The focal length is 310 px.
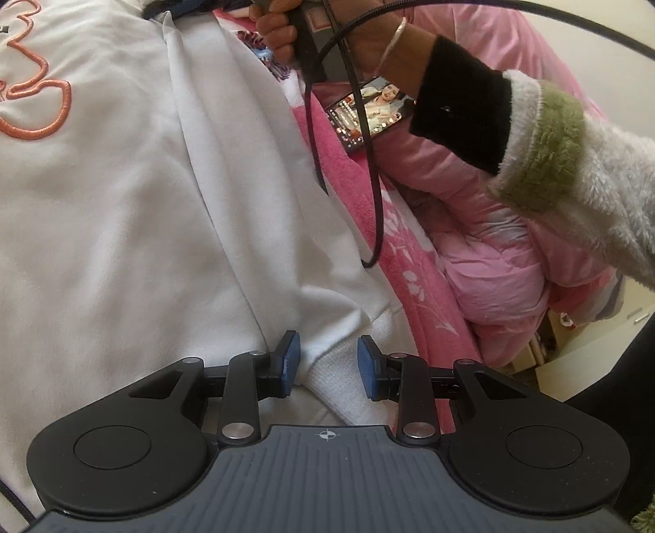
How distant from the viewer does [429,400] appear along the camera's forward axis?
0.237 feet

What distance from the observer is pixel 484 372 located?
3.26 inches

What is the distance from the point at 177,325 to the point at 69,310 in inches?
1.81

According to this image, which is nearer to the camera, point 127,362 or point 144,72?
point 127,362

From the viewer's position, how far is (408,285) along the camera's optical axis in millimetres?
316

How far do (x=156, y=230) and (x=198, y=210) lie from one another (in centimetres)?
2.6

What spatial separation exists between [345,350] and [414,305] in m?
0.177

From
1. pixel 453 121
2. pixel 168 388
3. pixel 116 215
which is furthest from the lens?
pixel 453 121

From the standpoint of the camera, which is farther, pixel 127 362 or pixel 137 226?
pixel 137 226

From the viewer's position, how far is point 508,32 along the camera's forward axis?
25.5 centimetres

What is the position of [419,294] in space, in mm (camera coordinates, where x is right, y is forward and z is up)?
(99, 330, -30)

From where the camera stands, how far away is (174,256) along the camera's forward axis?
121mm

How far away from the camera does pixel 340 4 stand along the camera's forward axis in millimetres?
148

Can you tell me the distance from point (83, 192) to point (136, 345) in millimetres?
66

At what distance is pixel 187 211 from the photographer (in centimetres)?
13.2

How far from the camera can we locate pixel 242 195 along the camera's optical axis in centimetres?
15.3

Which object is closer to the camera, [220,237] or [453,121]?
[220,237]

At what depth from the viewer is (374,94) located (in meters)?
0.368

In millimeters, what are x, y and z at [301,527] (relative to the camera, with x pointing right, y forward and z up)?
(-5, 36, -42)

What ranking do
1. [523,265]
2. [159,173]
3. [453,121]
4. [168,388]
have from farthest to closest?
[523,265], [453,121], [159,173], [168,388]

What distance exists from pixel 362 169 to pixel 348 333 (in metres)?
0.279

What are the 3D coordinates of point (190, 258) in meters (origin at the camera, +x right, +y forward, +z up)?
(-0.062, 0.126, 0.004)

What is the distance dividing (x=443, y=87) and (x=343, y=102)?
0.786 ft
